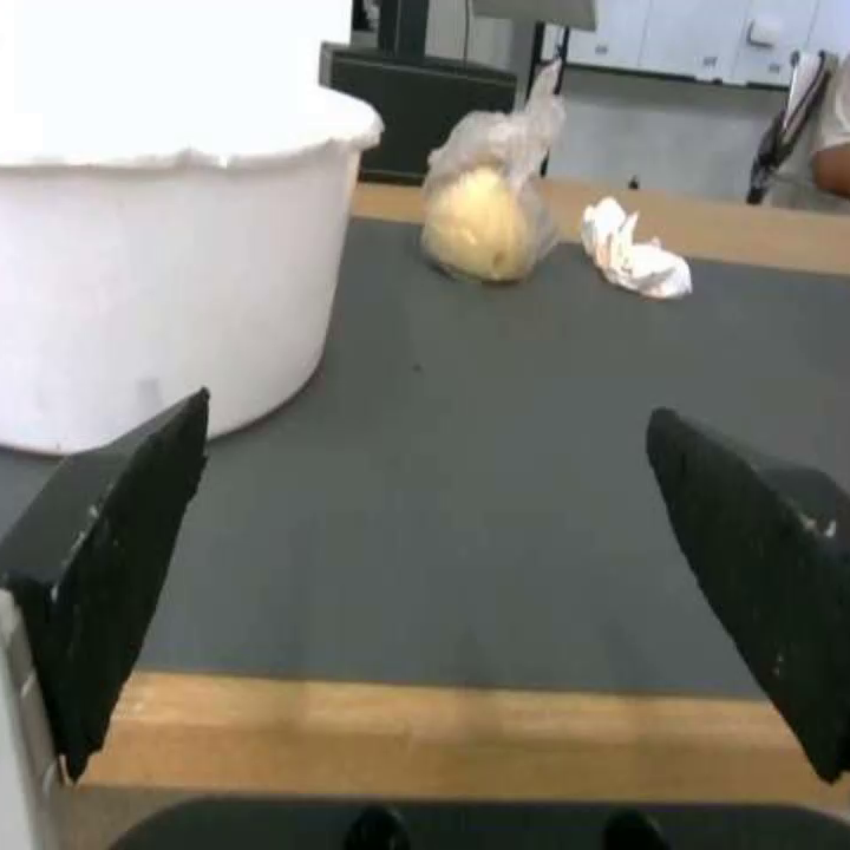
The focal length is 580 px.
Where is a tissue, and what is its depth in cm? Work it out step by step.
Pixel: (640, 267)
Opposite edges: (585, 210), (674, 298)
Span in pixels = sqrt((674 - 585)^2 + (298 - 210)^2) = 125 px
Actual span: about 9.6 cm
Depth = focal length * actual span / span in pixels = 580 * 9.6 / 125 = 44.5 cm
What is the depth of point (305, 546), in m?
0.203
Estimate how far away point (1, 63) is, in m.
0.286
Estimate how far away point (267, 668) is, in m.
0.164
